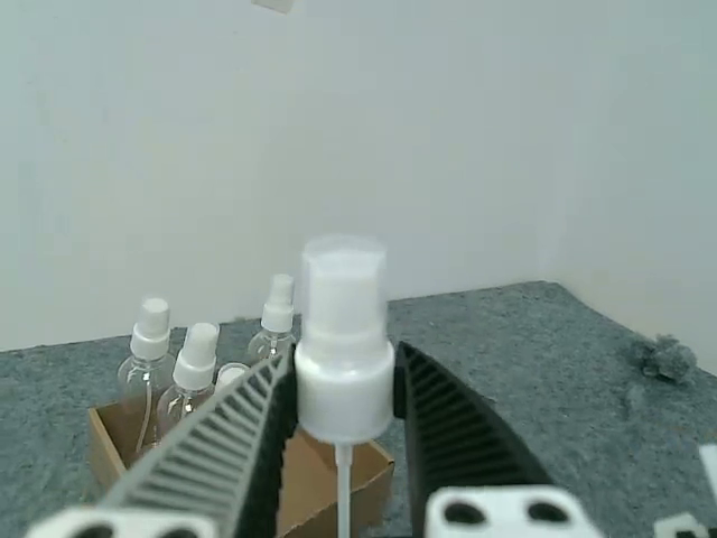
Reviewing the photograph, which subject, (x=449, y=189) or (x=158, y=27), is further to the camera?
(x=449, y=189)

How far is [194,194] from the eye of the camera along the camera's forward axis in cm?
52.3

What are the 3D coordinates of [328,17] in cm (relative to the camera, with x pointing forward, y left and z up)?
(50.7, 2.8, 25.6)

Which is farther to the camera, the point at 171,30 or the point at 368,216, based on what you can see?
the point at 368,216

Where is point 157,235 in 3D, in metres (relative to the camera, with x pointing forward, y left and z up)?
(0.524, 0.207, 0.039)

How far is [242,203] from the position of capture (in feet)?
1.81

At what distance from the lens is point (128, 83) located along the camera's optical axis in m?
0.45

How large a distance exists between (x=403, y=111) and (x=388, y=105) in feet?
0.08

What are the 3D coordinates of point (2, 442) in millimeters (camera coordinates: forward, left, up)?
(410, 288, -137)

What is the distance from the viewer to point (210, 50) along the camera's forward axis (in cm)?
47.2

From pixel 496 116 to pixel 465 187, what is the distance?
9.9 centimetres

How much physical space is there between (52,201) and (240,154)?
0.587ft

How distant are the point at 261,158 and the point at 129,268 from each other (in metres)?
0.18

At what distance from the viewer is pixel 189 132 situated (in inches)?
19.50

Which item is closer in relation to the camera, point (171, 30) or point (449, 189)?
point (171, 30)

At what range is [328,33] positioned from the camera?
514mm

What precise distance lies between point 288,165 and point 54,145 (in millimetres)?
220

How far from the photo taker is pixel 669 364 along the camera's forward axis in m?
0.64

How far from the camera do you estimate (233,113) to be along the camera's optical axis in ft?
1.66

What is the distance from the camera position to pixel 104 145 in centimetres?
46.6

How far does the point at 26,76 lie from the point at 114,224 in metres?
0.15
